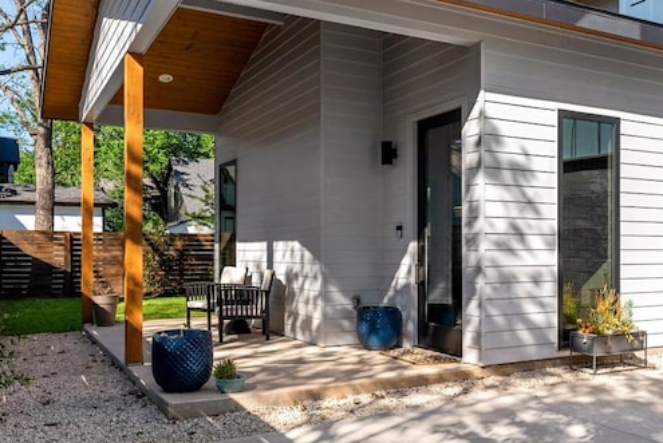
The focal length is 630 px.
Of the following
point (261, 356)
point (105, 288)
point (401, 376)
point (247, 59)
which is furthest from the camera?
point (105, 288)

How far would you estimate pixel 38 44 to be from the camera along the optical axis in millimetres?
16596

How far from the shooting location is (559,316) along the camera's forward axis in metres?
5.28

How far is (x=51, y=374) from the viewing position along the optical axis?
226 inches

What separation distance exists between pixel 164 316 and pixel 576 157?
21.9 ft

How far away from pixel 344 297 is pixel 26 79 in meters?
16.0

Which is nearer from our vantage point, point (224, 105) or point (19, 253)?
point (224, 105)

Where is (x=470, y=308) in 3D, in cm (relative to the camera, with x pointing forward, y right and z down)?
(501, 113, 70)

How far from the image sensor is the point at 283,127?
7135mm

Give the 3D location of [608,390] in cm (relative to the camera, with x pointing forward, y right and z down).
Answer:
(461, 209, 127)

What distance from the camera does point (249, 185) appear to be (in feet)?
26.8

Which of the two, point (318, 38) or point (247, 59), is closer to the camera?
point (318, 38)

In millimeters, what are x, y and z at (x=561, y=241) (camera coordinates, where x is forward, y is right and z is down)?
(5310, 1986, 173)

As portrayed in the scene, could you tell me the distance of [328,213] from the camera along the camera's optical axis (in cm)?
619

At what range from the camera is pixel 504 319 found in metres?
5.00

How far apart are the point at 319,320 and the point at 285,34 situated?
10.5 feet

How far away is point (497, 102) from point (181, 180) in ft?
77.1

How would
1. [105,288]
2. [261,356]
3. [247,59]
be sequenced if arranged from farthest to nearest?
[105,288] → [247,59] → [261,356]

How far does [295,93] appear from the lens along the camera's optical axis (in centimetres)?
681

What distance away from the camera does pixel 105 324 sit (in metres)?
7.98

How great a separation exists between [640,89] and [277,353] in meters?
4.23

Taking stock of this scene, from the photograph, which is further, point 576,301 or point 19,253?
point 19,253

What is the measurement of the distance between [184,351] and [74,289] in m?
10.4
